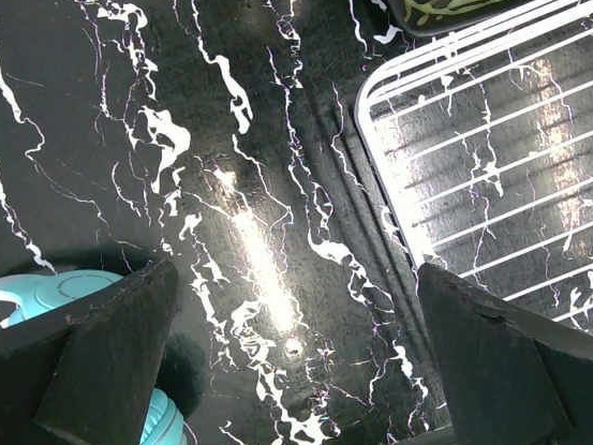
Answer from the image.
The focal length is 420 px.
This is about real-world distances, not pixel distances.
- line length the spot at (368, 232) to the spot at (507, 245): 105mm.
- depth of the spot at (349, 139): 287mm.
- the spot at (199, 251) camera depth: 304mm.
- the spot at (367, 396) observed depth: 334mm.
